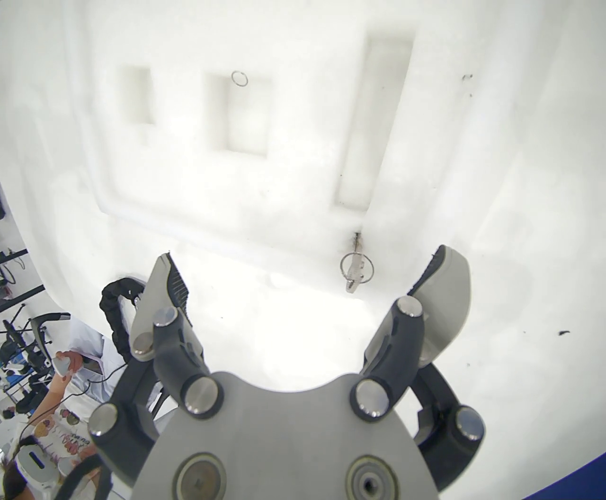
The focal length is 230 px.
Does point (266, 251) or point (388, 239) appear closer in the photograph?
point (388, 239)

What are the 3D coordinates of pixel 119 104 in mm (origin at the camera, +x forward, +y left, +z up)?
(174, 142, 111)

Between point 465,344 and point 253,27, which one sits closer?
point 253,27

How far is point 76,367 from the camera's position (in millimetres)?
713

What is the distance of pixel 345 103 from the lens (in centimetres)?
12.3

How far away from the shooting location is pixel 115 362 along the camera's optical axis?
2.256 feet

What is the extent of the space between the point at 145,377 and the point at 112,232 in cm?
31.6

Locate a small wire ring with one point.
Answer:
(239, 78)

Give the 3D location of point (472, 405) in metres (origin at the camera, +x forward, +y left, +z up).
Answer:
(0.207, -0.177, -0.163)

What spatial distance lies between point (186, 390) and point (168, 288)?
5.2 cm

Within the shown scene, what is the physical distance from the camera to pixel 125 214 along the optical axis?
0.710 feet

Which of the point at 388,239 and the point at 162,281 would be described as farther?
the point at 388,239

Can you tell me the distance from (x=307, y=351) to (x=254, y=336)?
0.07 metres

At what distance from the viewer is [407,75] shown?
107 mm

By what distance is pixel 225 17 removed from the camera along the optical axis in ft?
0.41

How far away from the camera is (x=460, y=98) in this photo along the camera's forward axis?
0.10 m

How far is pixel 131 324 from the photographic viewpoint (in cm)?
40.9

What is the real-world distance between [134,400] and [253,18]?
18.8 cm
